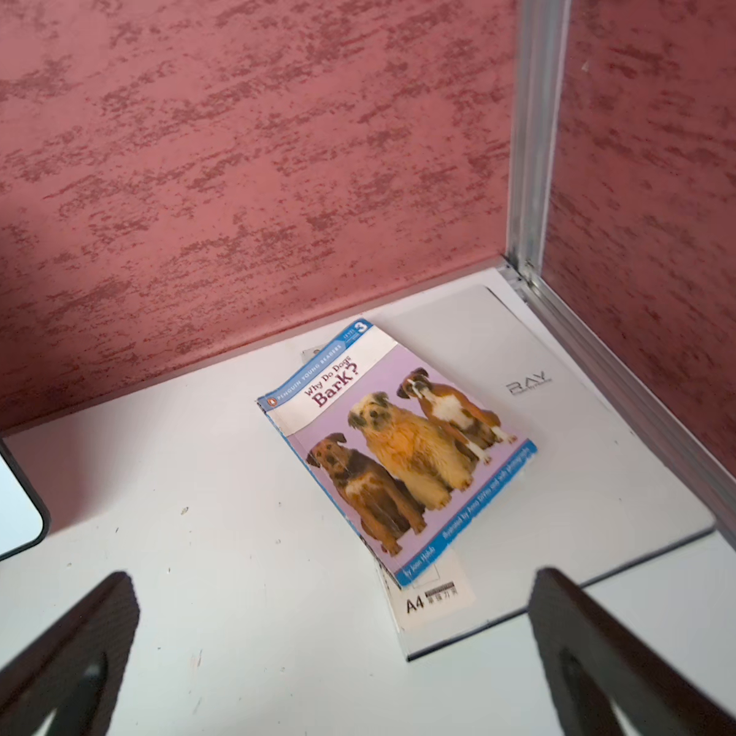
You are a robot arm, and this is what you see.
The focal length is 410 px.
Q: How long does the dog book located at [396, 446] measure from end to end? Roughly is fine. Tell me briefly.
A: About 22 centimetres, I think.
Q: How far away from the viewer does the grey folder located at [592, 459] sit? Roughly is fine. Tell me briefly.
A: 33 centimetres or so.
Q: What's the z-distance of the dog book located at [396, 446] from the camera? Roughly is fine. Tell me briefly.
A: 37 centimetres.
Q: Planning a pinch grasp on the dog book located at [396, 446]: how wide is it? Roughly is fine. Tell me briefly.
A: About 15 centimetres, judging by the image.
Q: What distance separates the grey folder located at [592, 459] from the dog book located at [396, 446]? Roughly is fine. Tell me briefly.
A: Straight line: 16 centimetres.
